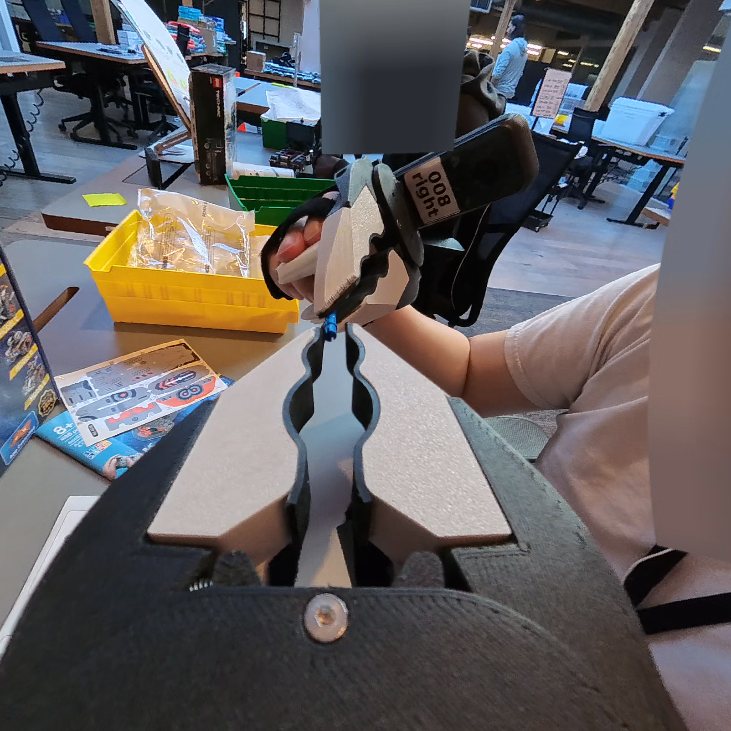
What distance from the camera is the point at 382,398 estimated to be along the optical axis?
9.6 cm

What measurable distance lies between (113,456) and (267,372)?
1.219ft

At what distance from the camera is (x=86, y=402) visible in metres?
0.415

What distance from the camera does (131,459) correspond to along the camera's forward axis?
14.71 inches

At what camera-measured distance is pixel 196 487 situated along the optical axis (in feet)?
0.231

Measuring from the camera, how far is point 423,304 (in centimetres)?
133.9

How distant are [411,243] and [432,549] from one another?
223 millimetres

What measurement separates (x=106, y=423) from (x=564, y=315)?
0.509 m

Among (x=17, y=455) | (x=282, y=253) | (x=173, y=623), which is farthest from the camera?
(x=17, y=455)

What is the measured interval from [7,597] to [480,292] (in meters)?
1.363

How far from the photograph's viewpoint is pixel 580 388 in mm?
386

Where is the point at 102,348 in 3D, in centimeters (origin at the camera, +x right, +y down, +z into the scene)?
(-37.2, -2.4, 48.9)

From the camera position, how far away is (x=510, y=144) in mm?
220

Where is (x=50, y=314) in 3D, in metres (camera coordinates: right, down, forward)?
(-0.494, -0.081, 0.535)

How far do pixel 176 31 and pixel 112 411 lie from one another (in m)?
6.436

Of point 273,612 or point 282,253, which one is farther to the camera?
point 282,253

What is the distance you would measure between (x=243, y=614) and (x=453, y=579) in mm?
33

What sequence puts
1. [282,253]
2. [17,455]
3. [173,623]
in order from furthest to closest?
[17,455] → [282,253] → [173,623]

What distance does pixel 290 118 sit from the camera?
1417mm

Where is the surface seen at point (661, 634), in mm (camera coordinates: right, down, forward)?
(211, 194, 286)

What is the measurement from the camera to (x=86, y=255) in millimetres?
659

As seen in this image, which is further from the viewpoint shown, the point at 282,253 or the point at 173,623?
the point at 282,253
